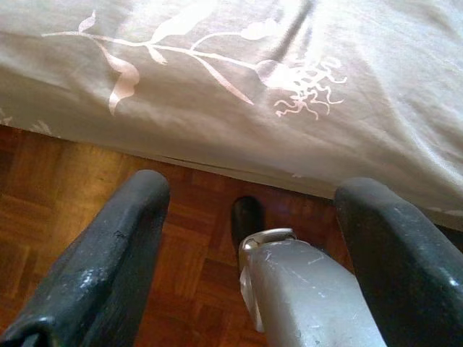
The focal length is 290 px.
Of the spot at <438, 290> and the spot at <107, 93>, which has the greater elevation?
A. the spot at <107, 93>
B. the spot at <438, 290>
B.
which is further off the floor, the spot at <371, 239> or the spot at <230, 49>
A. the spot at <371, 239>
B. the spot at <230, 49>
A.
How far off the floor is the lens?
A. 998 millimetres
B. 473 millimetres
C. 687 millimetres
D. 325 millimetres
C.
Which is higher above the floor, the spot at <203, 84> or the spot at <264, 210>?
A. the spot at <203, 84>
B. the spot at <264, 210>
A.
